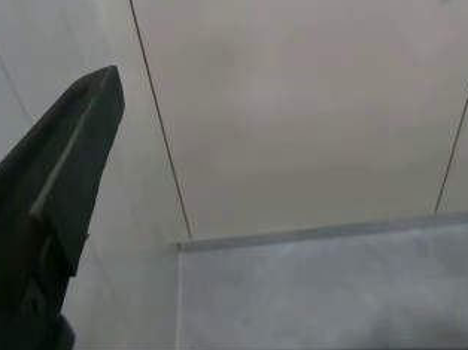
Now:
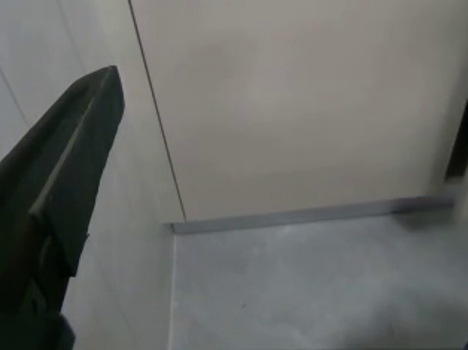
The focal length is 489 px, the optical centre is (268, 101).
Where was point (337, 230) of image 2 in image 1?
[336, 247]
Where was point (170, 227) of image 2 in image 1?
[176, 245]
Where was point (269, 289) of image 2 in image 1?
[271, 306]
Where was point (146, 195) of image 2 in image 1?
[154, 219]
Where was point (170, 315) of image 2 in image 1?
[177, 330]
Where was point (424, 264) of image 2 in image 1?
[419, 281]
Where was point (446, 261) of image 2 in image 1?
[441, 278]
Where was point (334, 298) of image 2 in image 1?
[333, 314]
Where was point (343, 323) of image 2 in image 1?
[342, 339]
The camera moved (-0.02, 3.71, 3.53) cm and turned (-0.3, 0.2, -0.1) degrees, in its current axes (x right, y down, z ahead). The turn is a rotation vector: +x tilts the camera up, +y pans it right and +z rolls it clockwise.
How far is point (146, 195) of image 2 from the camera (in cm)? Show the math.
In image 1: (154, 219)
Lens distortion: small
Without the rotation = (154, 219) rotated by (0.3, -0.2, 0.1) degrees = (152, 216)
Parallax in y = 216 - 195 = 21 px
Pixels from centre = 216 - 101 = 115 px
Depth = (focal length * move down - pixels from centre * move ahead) / parallax = (489 * 3.71 - 115 * 3.53) / 21 = (1814.19 - 405.95) / 21 = 1408.24 / 21 = 67.1 cm
